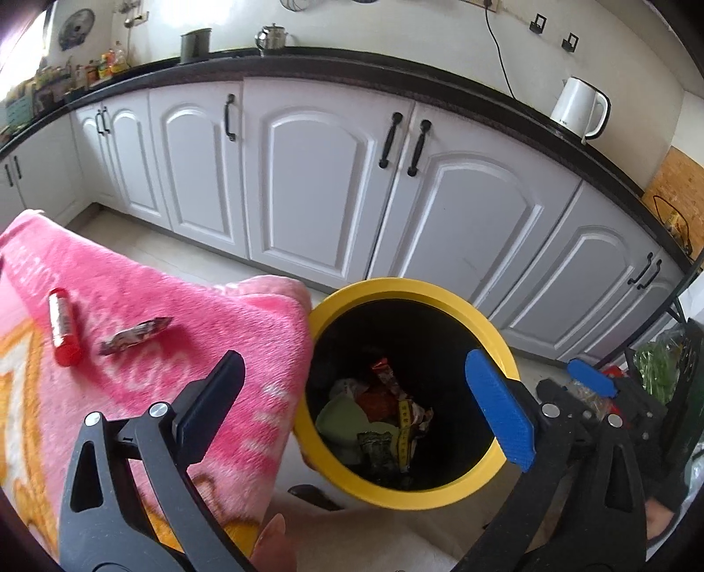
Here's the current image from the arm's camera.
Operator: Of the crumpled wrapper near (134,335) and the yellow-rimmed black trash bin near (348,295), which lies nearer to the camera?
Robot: The crumpled wrapper
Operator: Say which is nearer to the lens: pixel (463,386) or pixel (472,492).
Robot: Pixel (472,492)
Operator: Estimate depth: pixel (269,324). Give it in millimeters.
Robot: 219 mm
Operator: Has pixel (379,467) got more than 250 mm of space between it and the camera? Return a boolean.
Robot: True
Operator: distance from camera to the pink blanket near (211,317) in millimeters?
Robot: 210 mm
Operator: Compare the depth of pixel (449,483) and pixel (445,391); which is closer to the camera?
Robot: Pixel (449,483)
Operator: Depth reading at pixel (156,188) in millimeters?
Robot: 777 mm
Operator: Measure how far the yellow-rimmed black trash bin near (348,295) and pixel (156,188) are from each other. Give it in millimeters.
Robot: 932 mm
